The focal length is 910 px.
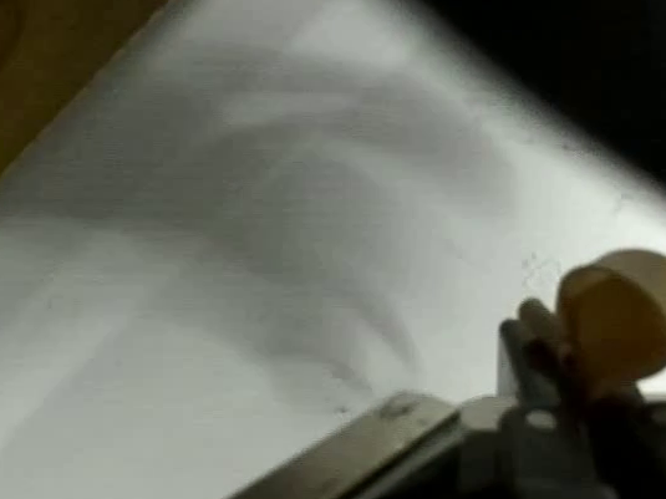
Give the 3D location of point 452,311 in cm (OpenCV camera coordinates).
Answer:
(3.1, 1.6, 23.3)

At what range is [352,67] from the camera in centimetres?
21.2

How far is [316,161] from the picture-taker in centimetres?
22.0

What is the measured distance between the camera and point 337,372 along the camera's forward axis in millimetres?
240

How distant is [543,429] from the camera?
12.2 cm

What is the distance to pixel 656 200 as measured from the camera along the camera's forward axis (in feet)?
0.728

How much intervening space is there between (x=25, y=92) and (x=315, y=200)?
199 millimetres

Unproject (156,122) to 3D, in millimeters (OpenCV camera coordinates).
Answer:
(-40, -29, 216)

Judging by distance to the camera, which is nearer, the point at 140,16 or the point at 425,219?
the point at 425,219

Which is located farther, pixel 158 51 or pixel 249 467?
pixel 249 467

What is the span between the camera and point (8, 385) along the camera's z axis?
23.9 cm

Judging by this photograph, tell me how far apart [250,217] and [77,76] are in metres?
0.179

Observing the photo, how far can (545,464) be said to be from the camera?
0.366ft

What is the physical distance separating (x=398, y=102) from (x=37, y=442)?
0.129 meters

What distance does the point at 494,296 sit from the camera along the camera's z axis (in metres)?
0.231

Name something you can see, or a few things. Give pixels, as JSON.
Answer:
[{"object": "held rubber bands", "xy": [657, 301]}]

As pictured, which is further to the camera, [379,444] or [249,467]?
[249,467]
